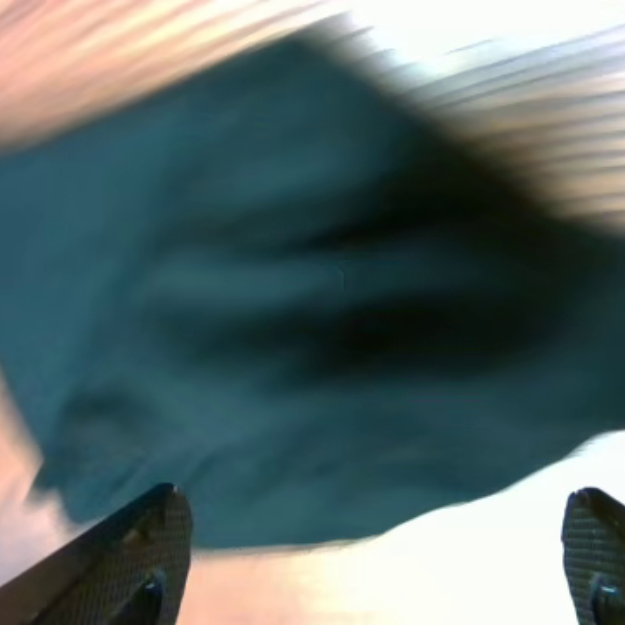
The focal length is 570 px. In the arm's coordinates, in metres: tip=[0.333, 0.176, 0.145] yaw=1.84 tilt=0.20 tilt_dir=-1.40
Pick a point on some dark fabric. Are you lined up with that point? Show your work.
Dark fabric: pixel (308, 332)
Where the gripper would land: (449, 251)
Error right in the image ≈ -0.062 m
Error up in the image ≈ -0.043 m
Image right, in the arm's axes = (cos(yaw), sin(yaw)) = (cos(1.84), sin(1.84)) = (-0.266, 0.964)
Image up, in the arm's axes = (-sin(yaw), cos(yaw)) = (-0.964, -0.266)
Move = error right · image right + error up · image up = -0.062 · (-0.266, 0.964) + (-0.043) · (-0.964, -0.266) = (0.058, -0.048) m
Goal = tip + move = (0.333, 0.176) + (0.058, -0.048) = (0.391, 0.128) m
Distance to move = √(0.058² + (-0.048)²) = 0.075 m
Lined up (within 0.02 m)? 0.075 ≥ 0.02, so no
